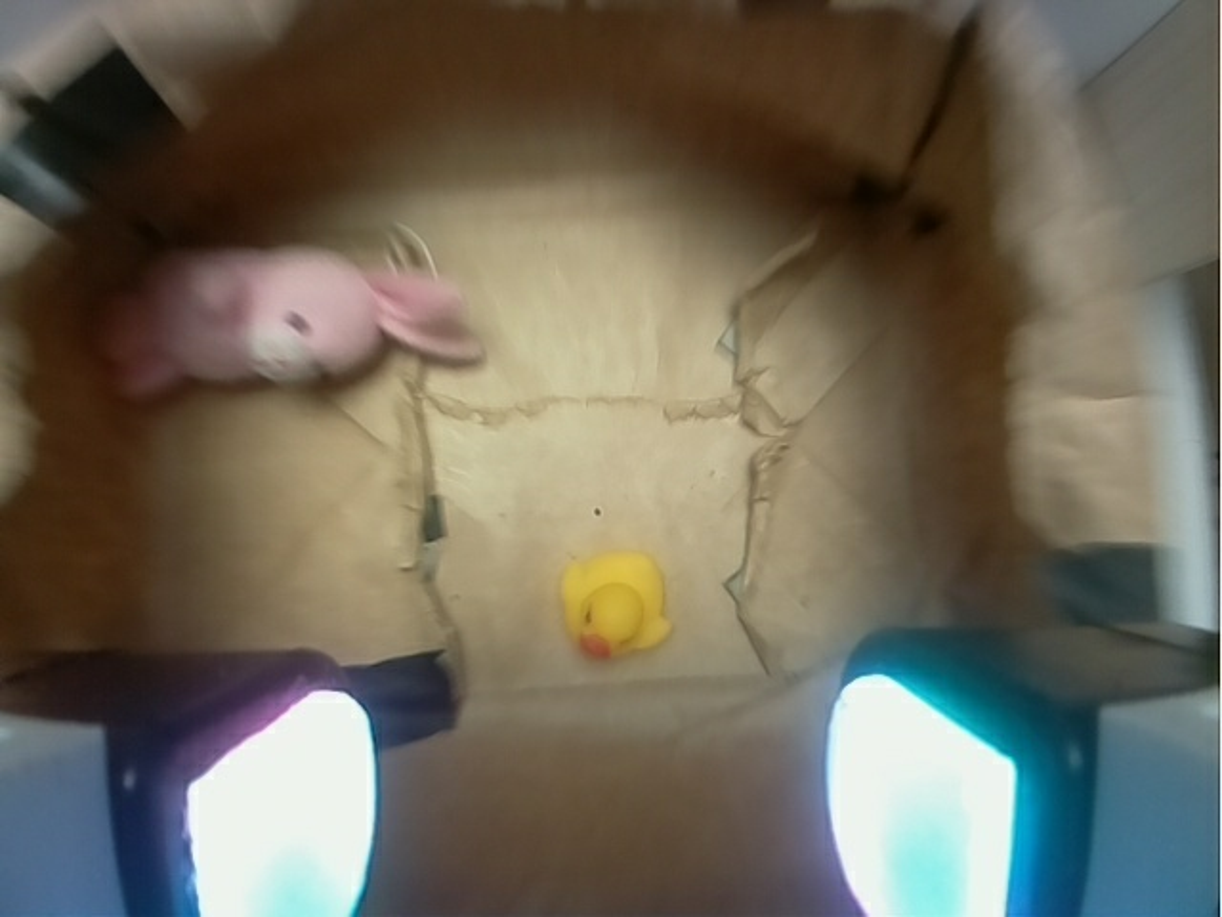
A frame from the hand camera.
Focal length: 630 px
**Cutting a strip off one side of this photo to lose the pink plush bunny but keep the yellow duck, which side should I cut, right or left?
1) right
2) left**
2) left

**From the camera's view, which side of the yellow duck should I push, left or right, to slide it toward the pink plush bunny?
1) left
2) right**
2) right

